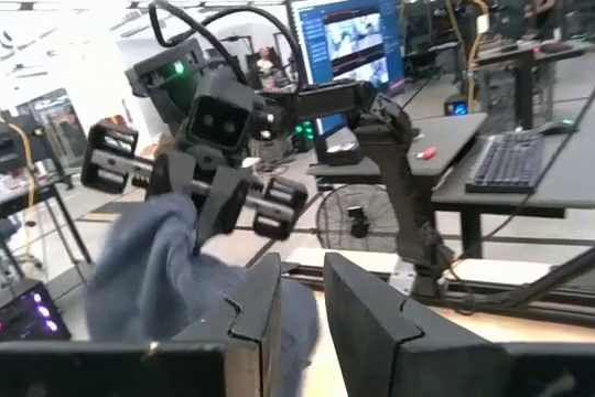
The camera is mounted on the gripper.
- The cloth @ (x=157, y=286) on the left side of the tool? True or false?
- True.
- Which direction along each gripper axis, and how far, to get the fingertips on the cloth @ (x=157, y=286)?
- 3.0 inches to the left, then 2.5 inches down, then 3.3 inches forward.
